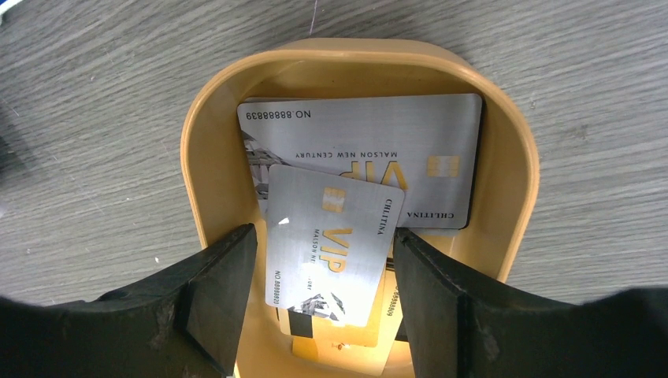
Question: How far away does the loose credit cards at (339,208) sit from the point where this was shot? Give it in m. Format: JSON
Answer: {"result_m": 0.136}

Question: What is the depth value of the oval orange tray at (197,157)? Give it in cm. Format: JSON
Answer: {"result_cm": 10.8}

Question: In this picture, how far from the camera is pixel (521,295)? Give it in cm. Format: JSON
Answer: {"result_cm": 7.5}

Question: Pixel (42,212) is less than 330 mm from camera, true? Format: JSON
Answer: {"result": true}

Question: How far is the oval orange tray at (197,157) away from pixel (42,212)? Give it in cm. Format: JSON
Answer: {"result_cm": 15.2}

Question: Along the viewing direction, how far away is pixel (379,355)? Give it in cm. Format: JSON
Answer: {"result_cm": 18.5}

